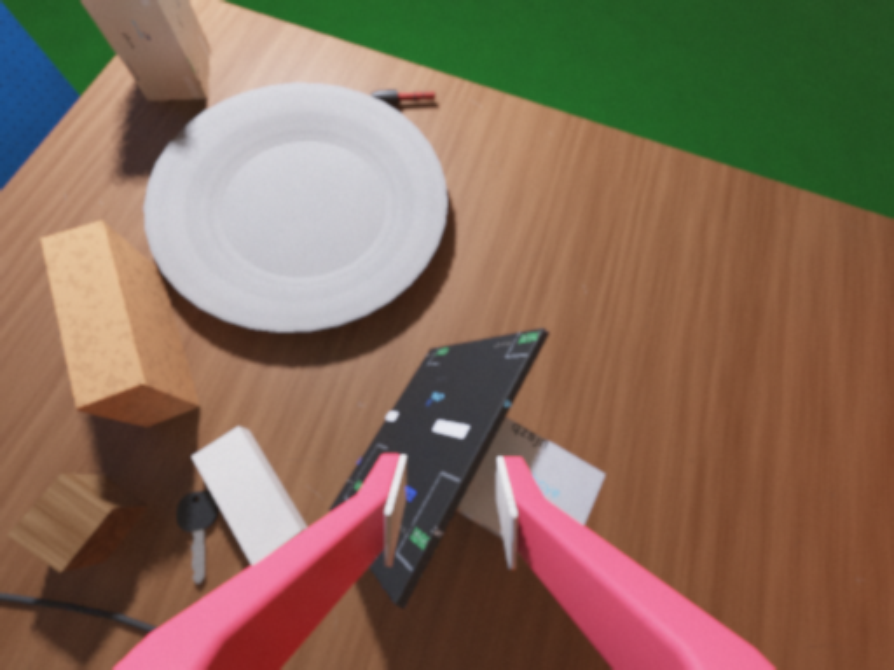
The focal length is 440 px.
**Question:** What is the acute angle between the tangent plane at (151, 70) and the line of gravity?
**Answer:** about 0°

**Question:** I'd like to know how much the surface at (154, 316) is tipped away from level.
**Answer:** about 90°

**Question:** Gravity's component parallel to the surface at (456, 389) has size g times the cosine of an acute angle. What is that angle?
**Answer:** about 24°

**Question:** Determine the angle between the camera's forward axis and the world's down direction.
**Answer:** about 20°

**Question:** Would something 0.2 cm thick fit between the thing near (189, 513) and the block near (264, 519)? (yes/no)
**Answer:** yes

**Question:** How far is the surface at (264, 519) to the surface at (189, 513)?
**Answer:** about 4.6 cm

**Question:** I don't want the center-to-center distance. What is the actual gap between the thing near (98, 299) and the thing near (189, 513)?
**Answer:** about 4.6 cm

